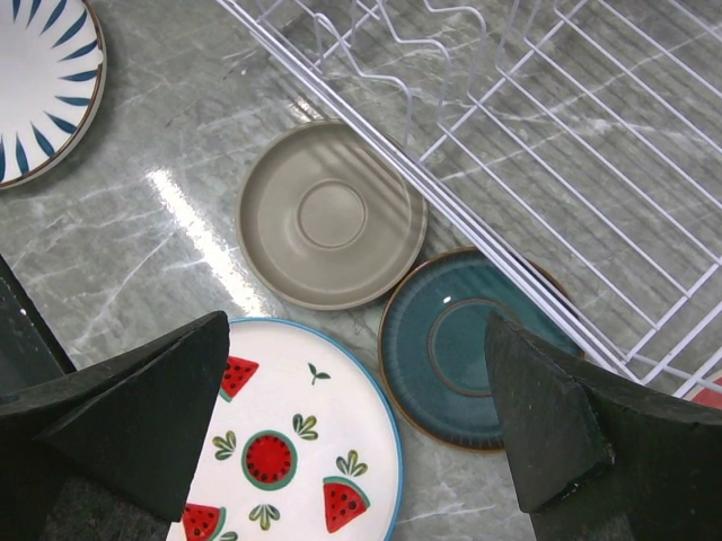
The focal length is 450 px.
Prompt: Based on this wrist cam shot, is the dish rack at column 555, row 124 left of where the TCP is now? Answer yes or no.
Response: No

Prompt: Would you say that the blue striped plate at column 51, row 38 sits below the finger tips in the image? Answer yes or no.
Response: No

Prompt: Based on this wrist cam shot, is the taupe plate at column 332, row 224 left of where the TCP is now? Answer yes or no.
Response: Yes

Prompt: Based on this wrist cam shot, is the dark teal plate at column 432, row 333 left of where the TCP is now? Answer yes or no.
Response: No

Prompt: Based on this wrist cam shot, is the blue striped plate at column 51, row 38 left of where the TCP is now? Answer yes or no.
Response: Yes

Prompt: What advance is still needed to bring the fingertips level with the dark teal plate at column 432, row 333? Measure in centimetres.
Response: Approx. 8.8 centimetres

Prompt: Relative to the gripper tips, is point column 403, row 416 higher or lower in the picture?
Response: Lower

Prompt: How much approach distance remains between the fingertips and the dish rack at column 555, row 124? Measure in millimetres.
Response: Approx. 217 millimetres

